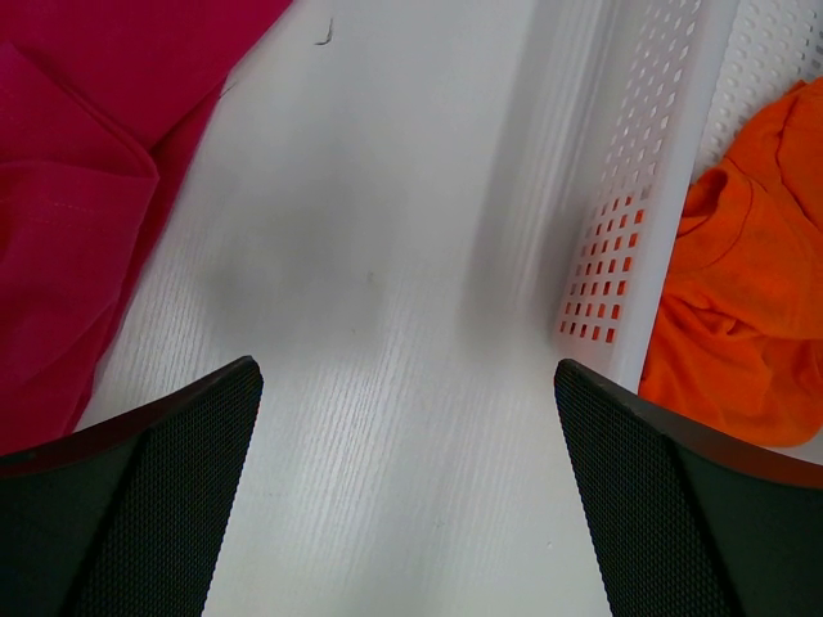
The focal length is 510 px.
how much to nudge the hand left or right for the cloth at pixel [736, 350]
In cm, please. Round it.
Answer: The left/right displacement of the cloth at pixel [736, 350] relative to the tool tip is 16 centimetres to the right.
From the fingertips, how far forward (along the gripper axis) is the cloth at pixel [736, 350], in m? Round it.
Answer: Moving straight along its axis, the tool tip reaches the level of the cloth at pixel [736, 350] after 0.06 metres.
